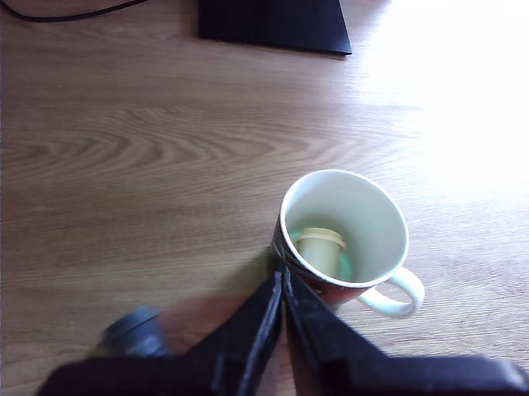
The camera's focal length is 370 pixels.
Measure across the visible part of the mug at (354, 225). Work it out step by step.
True size: about 8.5 cm
Endpoints: (341, 303), (363, 177)
Size in the image = sqrt((363 - 341)^2 + (303 - 177)^2) = 128 px
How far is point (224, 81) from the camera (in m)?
0.399
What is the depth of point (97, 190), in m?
0.304
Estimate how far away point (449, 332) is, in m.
0.292
